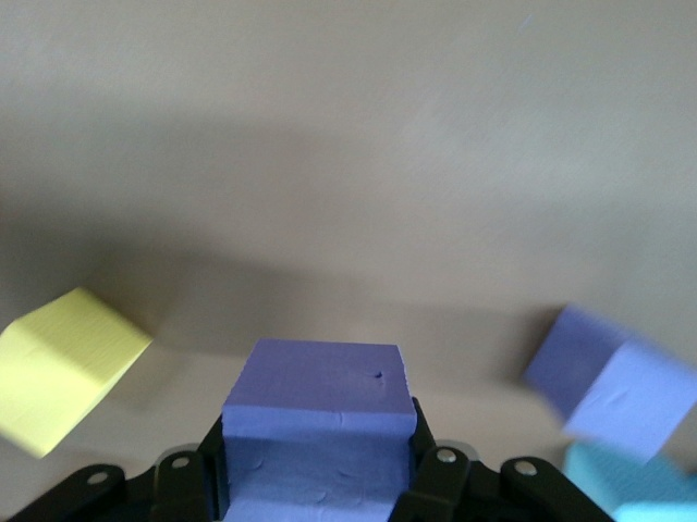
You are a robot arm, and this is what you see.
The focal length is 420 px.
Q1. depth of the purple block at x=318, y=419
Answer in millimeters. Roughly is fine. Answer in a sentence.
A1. The camera's distance to the purple block at x=318, y=419 comes out to 127 mm.

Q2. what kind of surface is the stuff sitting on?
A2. It's a plain, smooth greyish surface with soft shadows across it.

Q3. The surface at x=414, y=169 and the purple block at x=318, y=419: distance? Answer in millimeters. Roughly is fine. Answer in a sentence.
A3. The 3D distance between the surface at x=414, y=169 and the purple block at x=318, y=419 comes to 176 mm.

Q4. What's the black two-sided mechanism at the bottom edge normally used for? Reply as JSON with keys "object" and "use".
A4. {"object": "gripper", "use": "grasping and holding objects"}

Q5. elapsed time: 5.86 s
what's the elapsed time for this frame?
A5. The elapsed time is 5.86 s.

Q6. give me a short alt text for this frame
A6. Gripper among colored blocks

